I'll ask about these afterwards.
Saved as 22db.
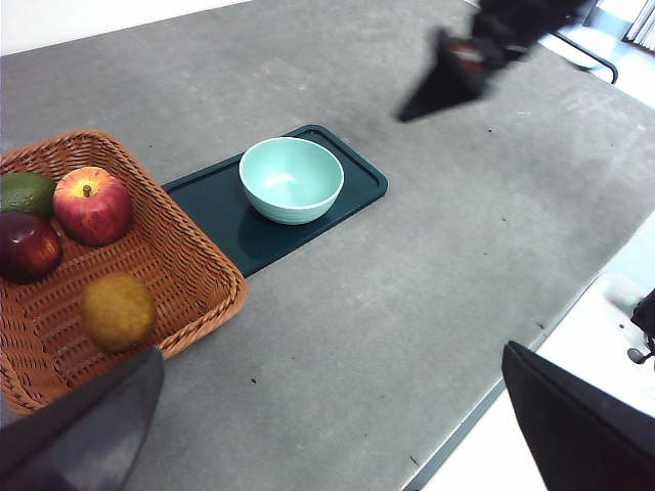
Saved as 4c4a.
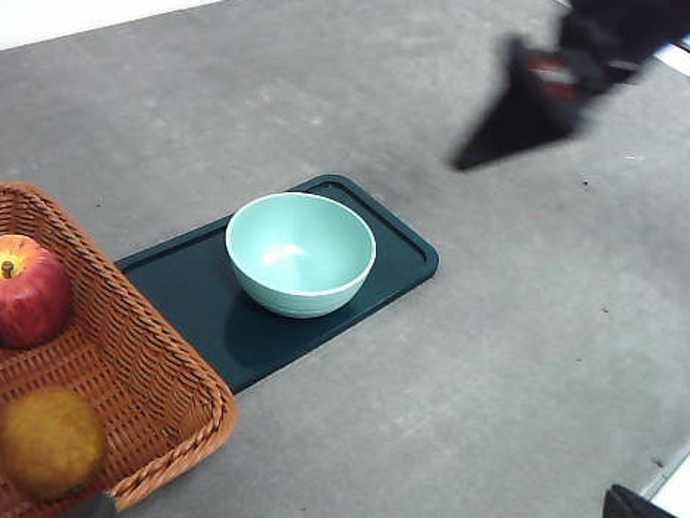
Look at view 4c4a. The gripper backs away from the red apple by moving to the right.
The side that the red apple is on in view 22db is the left.
